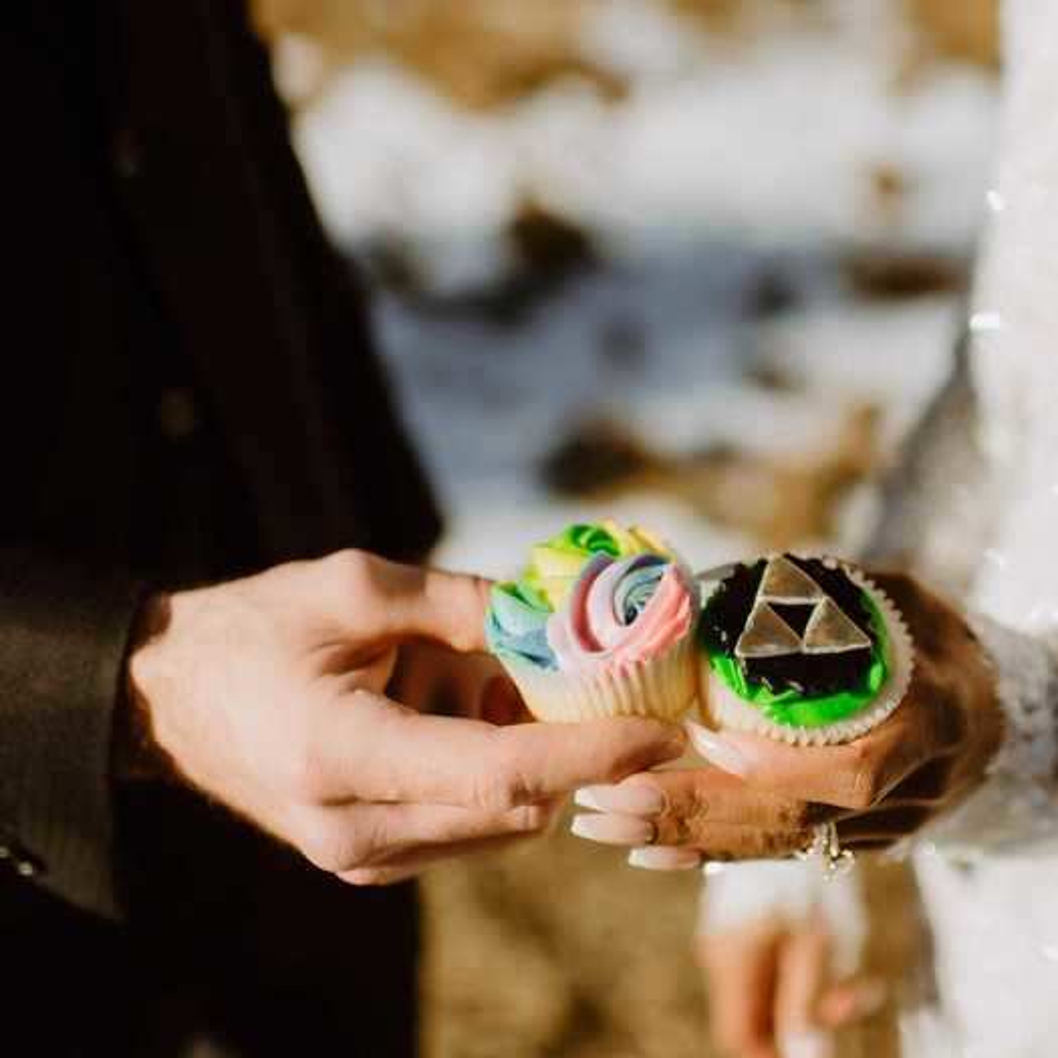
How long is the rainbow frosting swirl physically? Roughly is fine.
Around 0.06 m long.
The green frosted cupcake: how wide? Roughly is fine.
Approximately 0.06 m.
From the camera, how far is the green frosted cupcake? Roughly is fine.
The green frosted cupcake sits about 0.64 m away.
